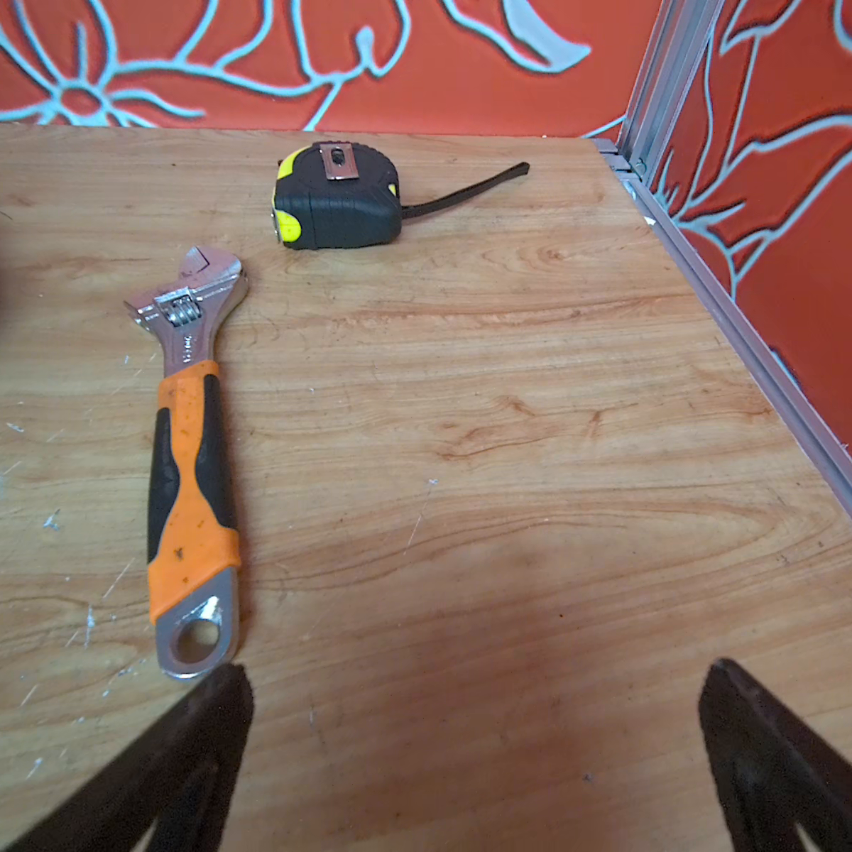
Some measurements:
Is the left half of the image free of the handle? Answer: no
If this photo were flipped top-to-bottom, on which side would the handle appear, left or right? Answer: left
